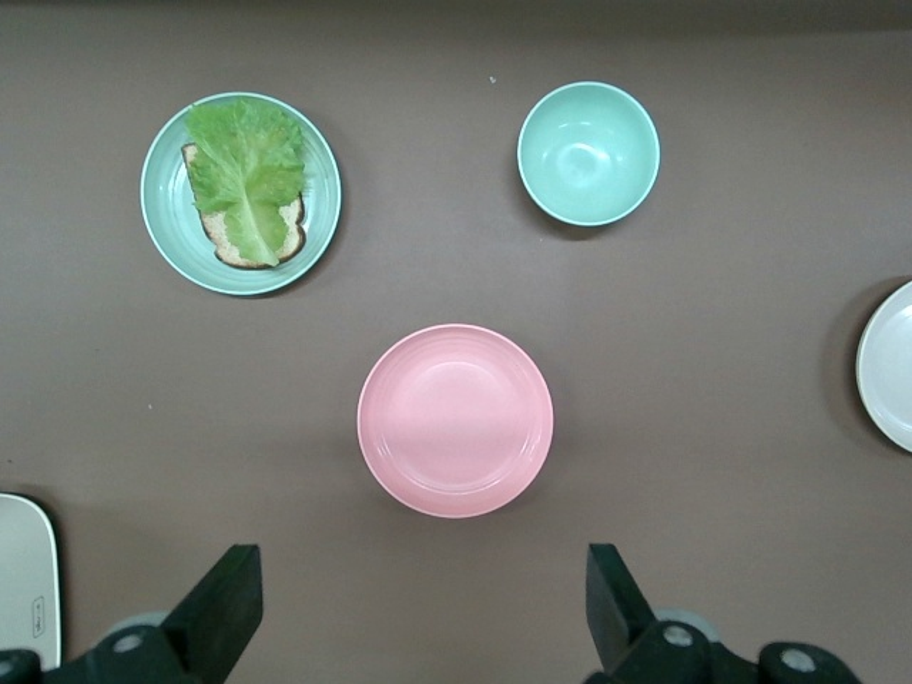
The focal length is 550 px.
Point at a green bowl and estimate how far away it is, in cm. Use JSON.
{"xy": [587, 153], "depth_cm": 55.6}
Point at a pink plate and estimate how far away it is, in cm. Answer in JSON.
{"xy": [453, 406], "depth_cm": 57.5}
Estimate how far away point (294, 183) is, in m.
0.551
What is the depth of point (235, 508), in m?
0.584
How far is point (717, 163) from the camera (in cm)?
56.6
